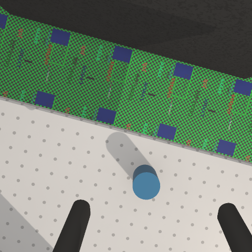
Question: Forward gap along the tool axis between gripper tips and the cap?
Answer: 4.0cm.

Question: Lateral shift needed to align the end effector with the cap?
Answer: Left 0.5cm.

